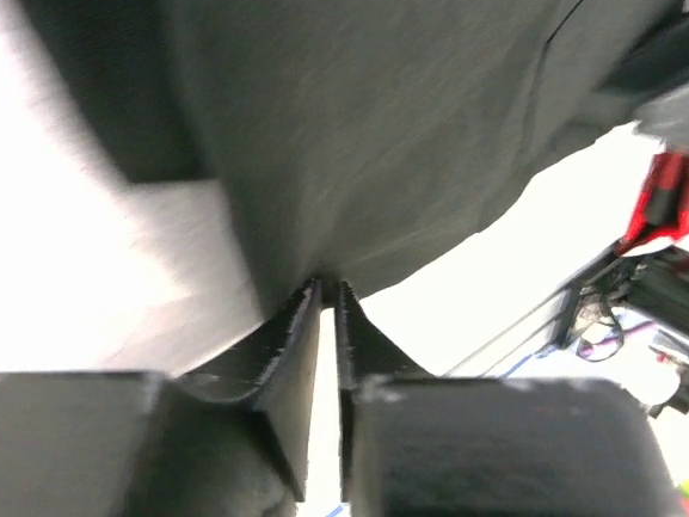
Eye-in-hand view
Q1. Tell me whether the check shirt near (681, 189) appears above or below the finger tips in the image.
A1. Above

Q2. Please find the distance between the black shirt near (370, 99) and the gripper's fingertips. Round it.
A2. 6 cm

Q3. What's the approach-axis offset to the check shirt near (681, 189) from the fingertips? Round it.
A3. 14 cm

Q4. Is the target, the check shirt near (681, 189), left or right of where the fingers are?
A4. Right

